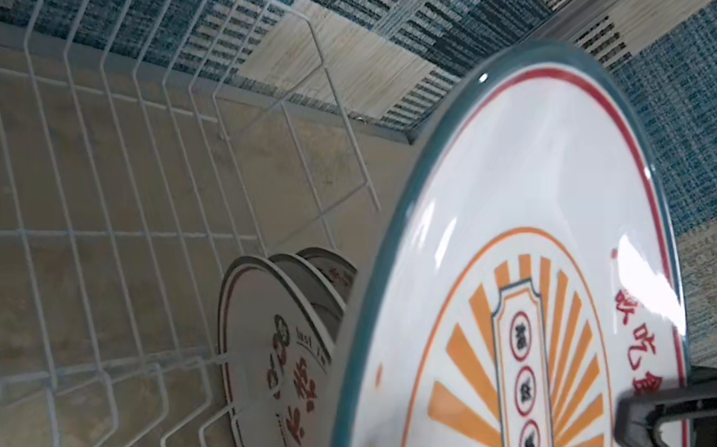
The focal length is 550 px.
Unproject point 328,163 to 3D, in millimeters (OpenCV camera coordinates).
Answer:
(-32, -63, 634)

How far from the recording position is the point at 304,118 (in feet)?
2.108

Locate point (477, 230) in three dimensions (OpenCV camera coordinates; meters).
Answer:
(0.026, 0.002, 0.120)

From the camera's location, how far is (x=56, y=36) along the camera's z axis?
455mm

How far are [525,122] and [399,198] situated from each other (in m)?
0.056

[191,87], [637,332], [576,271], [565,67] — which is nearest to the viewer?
[565,67]

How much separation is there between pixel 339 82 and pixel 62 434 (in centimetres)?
48.2

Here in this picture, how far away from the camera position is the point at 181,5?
1.632 feet

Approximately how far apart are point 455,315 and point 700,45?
692 millimetres

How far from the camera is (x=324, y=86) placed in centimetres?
68.2

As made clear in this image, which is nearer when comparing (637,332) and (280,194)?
(637,332)

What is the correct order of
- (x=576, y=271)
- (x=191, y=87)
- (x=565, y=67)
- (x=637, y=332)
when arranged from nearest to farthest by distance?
(x=565, y=67) < (x=576, y=271) < (x=637, y=332) < (x=191, y=87)

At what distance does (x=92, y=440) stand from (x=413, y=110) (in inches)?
23.91

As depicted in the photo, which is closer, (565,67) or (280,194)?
(565,67)

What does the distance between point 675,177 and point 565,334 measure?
0.597m

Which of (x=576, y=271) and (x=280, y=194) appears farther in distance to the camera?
(x=280, y=194)

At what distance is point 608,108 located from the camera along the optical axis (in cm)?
16.5

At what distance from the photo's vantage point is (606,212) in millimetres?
176

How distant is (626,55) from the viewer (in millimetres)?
696

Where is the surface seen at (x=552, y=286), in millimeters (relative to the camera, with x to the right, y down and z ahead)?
(56, 17, 154)

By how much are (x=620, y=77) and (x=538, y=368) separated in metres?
0.662

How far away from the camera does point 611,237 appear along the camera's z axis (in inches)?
7.10

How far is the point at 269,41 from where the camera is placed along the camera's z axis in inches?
22.81
